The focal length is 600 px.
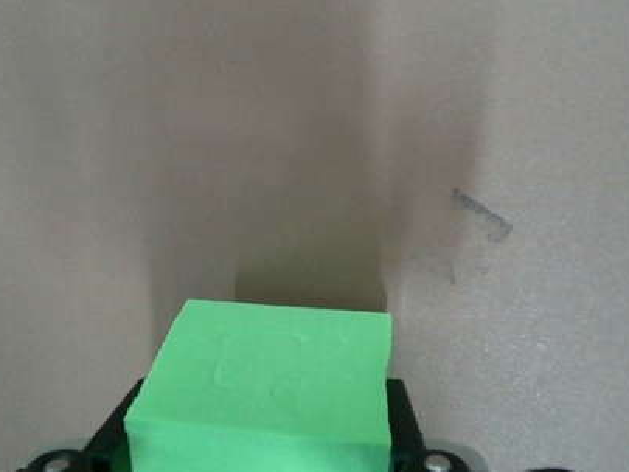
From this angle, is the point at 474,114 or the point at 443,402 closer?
the point at 474,114

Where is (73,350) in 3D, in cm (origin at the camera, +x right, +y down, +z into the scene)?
(-8.2, 3.9, 20.4)

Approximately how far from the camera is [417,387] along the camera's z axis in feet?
0.622

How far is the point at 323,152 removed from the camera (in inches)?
6.79

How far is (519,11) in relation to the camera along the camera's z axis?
0.154 m

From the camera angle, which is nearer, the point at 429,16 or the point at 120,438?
the point at 120,438

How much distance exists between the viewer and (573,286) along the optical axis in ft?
0.569

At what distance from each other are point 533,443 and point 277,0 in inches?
6.02

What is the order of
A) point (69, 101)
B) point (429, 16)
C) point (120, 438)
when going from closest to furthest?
1. point (120, 438)
2. point (429, 16)
3. point (69, 101)

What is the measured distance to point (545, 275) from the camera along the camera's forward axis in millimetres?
174

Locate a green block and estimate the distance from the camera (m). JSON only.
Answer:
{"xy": [263, 438], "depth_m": 0.123}

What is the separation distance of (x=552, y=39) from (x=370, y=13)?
0.048 metres

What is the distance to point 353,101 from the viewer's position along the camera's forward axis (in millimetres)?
167

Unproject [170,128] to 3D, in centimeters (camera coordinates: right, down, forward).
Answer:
(-4.3, -3.2, 17.7)

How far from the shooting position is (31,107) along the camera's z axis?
0.181 meters

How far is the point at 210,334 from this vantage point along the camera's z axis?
15.8 centimetres

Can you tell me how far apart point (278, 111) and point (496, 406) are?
111 millimetres

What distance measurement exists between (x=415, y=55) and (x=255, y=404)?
0.324 feet
